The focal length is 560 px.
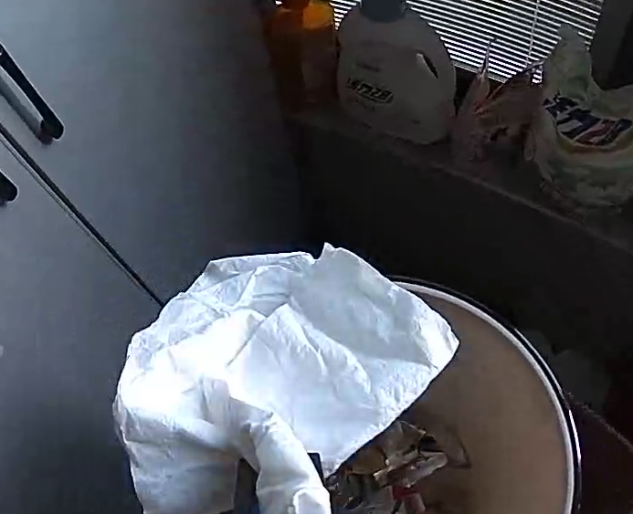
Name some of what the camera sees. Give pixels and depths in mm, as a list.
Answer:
- round cream bin (523, 433): 339 mm

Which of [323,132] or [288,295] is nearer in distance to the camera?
[288,295]

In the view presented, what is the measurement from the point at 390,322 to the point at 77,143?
409 mm

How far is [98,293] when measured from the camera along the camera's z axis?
572mm

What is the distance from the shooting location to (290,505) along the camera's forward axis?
94 mm

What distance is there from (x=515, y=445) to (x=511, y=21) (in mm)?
523

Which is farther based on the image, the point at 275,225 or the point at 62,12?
the point at 275,225

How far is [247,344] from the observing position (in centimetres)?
14.1

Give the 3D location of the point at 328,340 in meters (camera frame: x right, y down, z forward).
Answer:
(0.003, 0.021, 0.143)

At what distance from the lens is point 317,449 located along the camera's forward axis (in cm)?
13.2

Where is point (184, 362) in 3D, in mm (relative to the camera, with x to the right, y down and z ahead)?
(-32, 26, 134)

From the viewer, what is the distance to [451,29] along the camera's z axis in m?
0.692

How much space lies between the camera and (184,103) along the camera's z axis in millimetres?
581

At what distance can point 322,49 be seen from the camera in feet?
2.397

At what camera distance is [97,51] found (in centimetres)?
43.8

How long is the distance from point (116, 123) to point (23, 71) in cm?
13.0

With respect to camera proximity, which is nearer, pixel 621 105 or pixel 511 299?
pixel 621 105

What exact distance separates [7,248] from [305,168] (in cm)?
56.5
